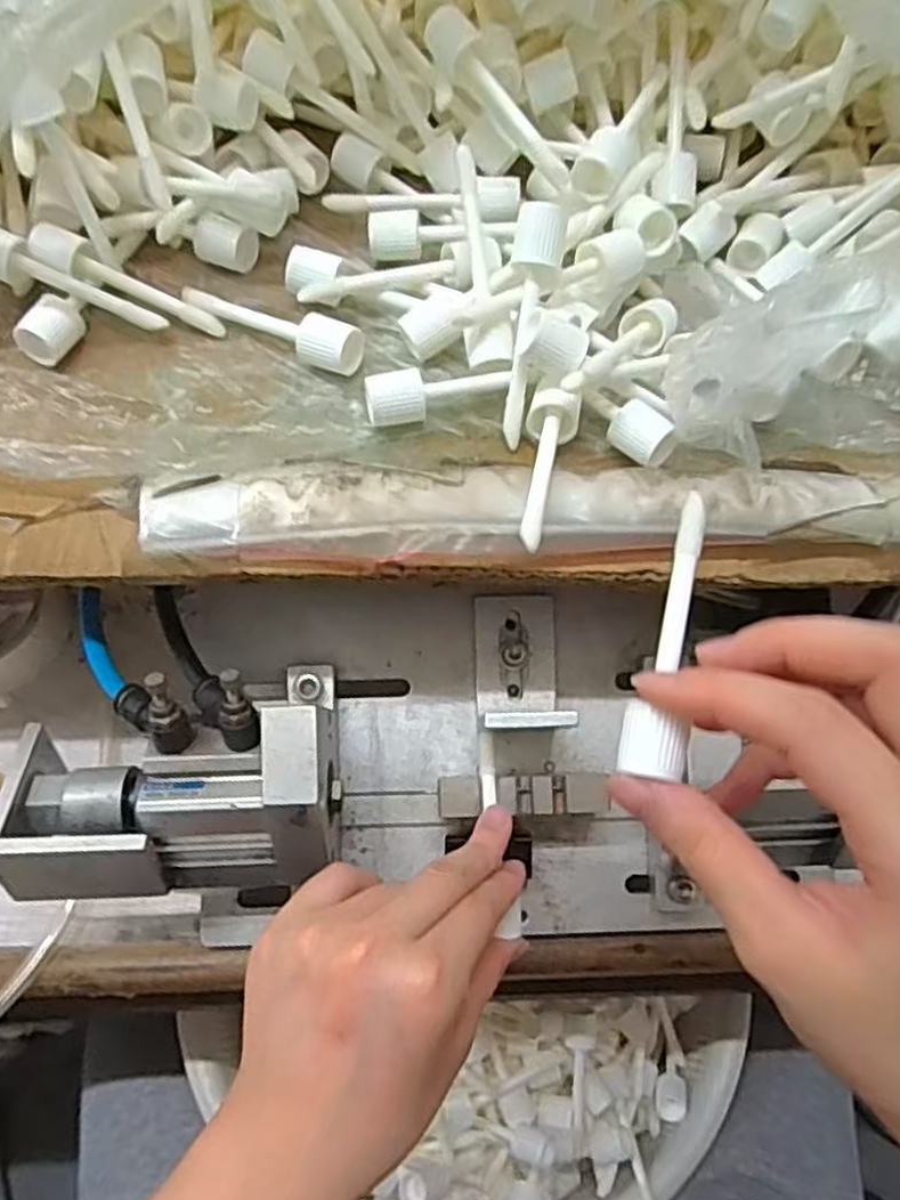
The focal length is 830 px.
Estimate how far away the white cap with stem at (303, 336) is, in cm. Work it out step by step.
Edges: (182, 295), (363, 356)
True span: about 7.5 cm
Span in the image = sqrt((363 - 182)^2 + (356 - 295)^2) = 191 px
Depth = focal length * true span / span in the image = 830 * 7.5 / 191 = 32.6 cm
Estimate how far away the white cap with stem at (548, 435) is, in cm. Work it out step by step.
Edges: (570, 392), (524, 550)
True span: about 5.8 cm
Span in the image = sqrt((570 - 524)^2 + (550 - 392)^2) = 165 px
Depth = focal length * true span / span in the image = 830 * 5.8 / 165 = 29.2 cm
